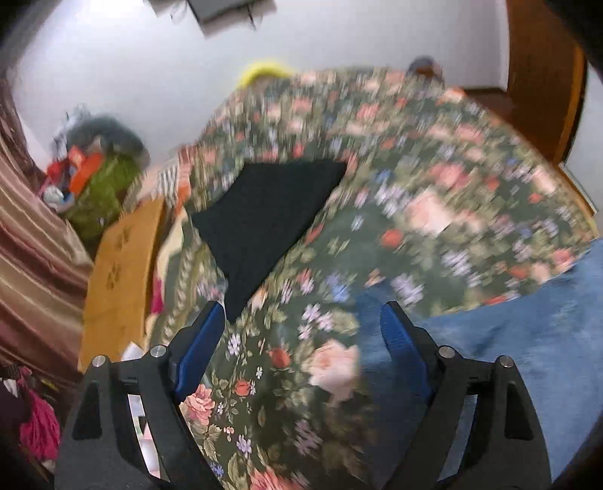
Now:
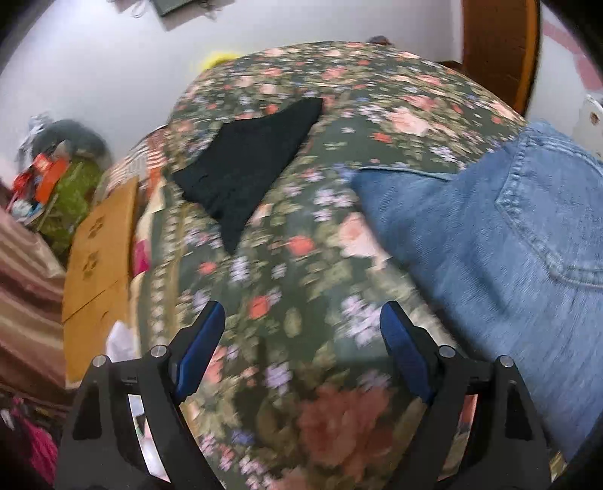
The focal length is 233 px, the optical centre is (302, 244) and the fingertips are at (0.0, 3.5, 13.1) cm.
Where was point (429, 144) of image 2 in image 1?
[444, 249]
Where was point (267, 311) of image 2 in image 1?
[246, 394]
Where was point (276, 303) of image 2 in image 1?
[253, 394]
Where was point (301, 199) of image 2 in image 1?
[288, 310]
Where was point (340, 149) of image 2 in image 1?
[340, 253]
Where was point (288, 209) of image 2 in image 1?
[275, 316]
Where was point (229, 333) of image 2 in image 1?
[219, 392]
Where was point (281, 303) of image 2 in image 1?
[256, 396]
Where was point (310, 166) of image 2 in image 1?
[308, 266]
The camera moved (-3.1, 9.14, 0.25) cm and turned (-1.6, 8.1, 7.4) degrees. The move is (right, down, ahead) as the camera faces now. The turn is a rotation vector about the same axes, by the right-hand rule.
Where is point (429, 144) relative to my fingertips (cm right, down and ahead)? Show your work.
Match in image 1: (444, 249)
Lens distortion: too large to triangulate
Depth ≈ 20.7 cm
Right of the camera ≈ 13.7 cm
Down from the camera ≈ -10.9 cm
From the fingertips = (right, down, depth) − fingertips = (13.7, -10.9, 20.7) − (0.0, 3.5, 13.1) = (13.7, -14.4, 7.6) cm
Between the fingers? no
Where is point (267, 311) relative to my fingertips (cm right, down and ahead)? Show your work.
Match in image 1: (246, 394)
Lens distortion: too large to triangulate
Depth ≈ 17.7 cm
Right of the camera ≈ -2.8 cm
Down from the camera ≈ 5.2 cm
From the fingertips = (right, down, depth) − fingertips = (-2.8, 5.2, 17.7) − (0.0, 3.5, 13.1) = (-2.8, 1.7, 4.6) cm
Between the fingers? no
